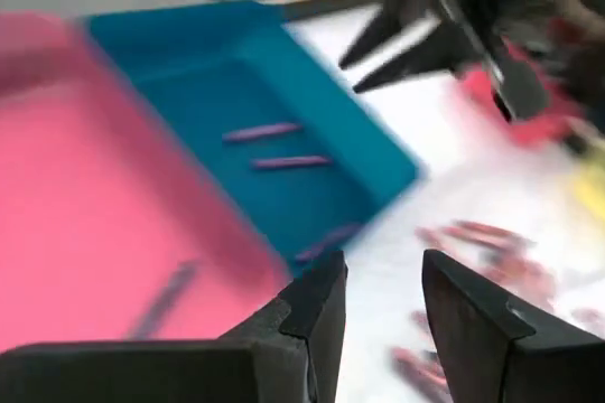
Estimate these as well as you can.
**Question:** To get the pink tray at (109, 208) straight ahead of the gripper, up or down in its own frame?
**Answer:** Down.

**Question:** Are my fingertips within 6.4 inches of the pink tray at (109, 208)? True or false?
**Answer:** False.

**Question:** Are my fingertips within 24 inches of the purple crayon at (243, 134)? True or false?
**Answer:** True.

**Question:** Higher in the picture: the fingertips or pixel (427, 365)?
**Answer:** The fingertips.

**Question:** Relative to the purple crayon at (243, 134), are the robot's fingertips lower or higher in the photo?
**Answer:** Lower.

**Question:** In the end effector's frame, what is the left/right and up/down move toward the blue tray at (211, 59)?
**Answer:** Left: 6.2 inches / up: 2.8 inches.

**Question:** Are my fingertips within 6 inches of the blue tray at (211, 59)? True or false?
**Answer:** False.

